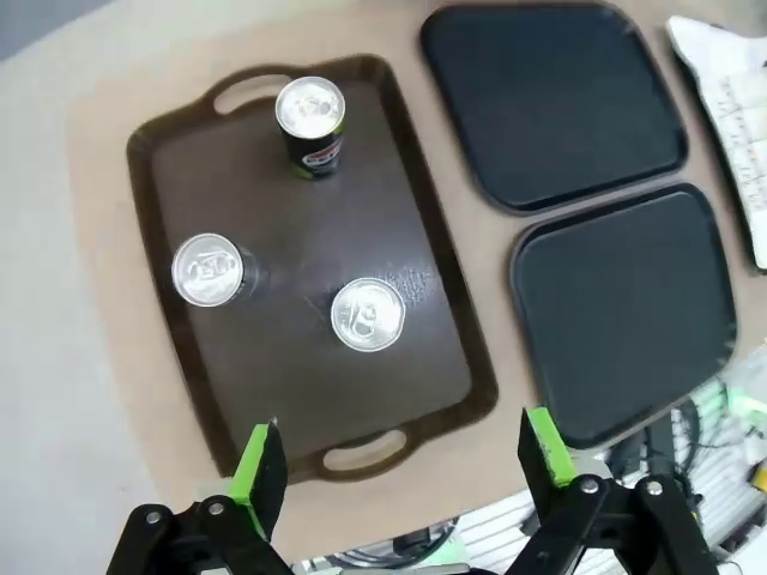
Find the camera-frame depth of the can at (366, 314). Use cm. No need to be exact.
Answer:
around 30 cm
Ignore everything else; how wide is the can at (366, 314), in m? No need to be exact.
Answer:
around 0.05 m
